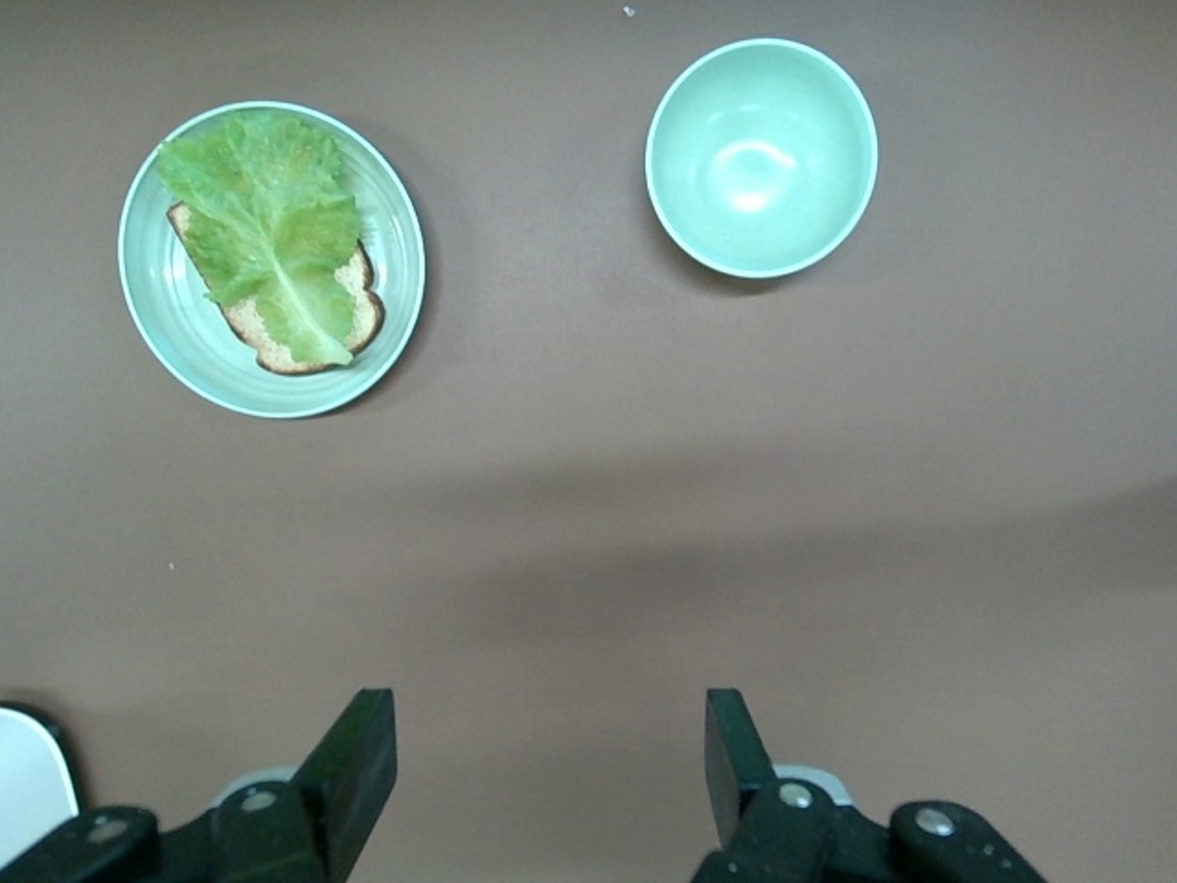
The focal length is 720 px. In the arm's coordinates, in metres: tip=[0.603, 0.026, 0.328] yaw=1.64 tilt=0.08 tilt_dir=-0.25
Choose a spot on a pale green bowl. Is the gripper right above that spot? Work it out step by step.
Pale green bowl: pixel (762, 146)
Spot straight below the gripper: (592, 458)
Error right in the picture ≈ 0.113 m
Error up in the picture ≈ 0.201 m
Picture right, in the arm's axes = (cos(yaw), sin(yaw)) = (cos(1.64), sin(1.64)) = (-0.069, 0.998)
Picture up, in the arm's axes = (-sin(yaw), cos(yaw)) = (-0.998, -0.069)
Move = error right * picture right + error up * picture up = 0.113 * (-0.069, 0.998) + 0.201 * (-0.998, -0.069) = (-0.208, 0.099) m
New position = tip + move = (0.603, 0.026) + (-0.208, 0.099) = (0.395, 0.125) m
Distance to move = sqrt((-0.208)^2 + 0.099^2) = 0.230 m
Lined up (within 0.02 m)? 0.230 >= 0.02, so no
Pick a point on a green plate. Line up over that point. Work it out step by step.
Green plate: pixel (181, 322)
Spot straight below the gripper: (592, 458)
Error right in the picture ≈ -0.272 m
Error up in the picture ≈ 0.099 m
Picture right, in the arm's axes = (cos(yaw), sin(yaw)) = (cos(1.64), sin(1.64)) = (-0.069, 0.998)
Picture up, in the arm's axes = (-sin(yaw), cos(yaw)) = (-0.998, -0.069)
Move = error right * picture right + error up * picture up = -0.272 * (-0.069, 0.998) + 0.099 * (-0.998, -0.069) = (-0.080, -0.278) m
New position = tip + move = (0.603, 0.026) + (-0.080, -0.278) = (0.523, -0.252) m
Distance to move = sqrt((-0.080)^2 + (-0.278)^2) = 0.289 m
Lined up to begin with (within 0.02 m)? 0.289 >= 0.02, so no
